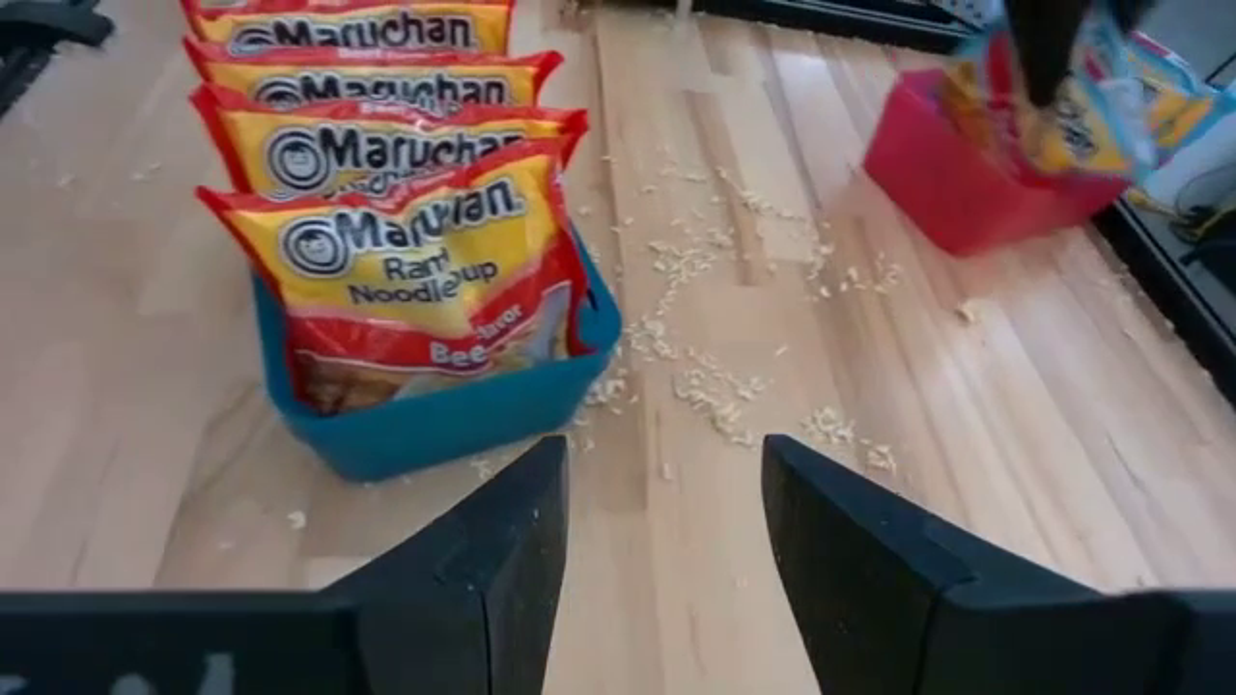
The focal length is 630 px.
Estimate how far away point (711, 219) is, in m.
0.396
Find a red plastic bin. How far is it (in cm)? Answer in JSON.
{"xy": [976, 211], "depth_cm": 39.8}
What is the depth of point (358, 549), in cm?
23.8
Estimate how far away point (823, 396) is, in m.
0.330
